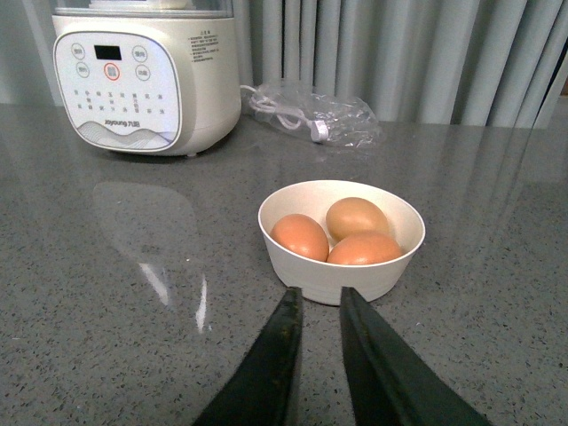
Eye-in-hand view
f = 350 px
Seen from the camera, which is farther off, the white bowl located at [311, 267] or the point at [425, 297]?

The point at [425, 297], by depth.

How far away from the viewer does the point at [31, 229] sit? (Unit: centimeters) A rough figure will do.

Estimated at 32 centimeters.

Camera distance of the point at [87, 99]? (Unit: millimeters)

408 millimeters, roughly.

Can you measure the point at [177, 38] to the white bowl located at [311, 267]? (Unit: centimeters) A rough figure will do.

My estimate is 30 centimeters.

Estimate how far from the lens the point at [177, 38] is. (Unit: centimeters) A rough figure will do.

Somewhere near 38 centimeters.

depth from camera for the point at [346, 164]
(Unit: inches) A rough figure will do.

18 inches.

